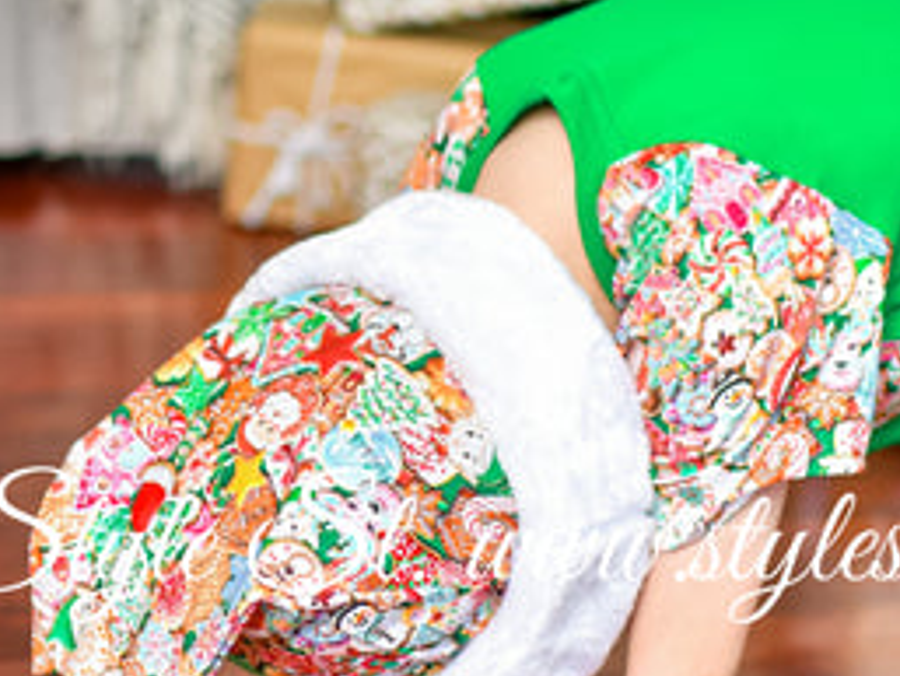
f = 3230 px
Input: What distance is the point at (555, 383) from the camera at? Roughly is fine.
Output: 1.2 m
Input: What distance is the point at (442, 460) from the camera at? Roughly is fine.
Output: 1.3 m
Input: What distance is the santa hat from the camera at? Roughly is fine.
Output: 1.2 m
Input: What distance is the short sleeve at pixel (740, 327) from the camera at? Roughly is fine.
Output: 1.2 m
